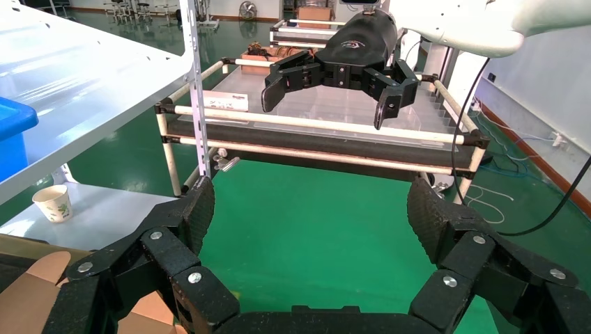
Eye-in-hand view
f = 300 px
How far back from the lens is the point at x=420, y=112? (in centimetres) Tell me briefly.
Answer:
The range from the camera to the point at x=420, y=112 is 118.9 cm.
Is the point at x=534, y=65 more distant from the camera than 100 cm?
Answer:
Yes
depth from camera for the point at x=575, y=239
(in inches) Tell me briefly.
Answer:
The depth of the point at x=575, y=239 is 69.8 in.
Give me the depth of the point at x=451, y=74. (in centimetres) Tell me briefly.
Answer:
From the lens, the point at x=451, y=74 is about 165.3 cm away.
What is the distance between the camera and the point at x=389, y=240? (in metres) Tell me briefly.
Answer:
The point at x=389, y=240 lies at roughly 0.630 m from the camera.
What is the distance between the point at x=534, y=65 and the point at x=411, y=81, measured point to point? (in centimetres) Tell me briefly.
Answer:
The estimated distance from the point at x=411, y=81 to the point at x=534, y=65 is 308.5 cm.
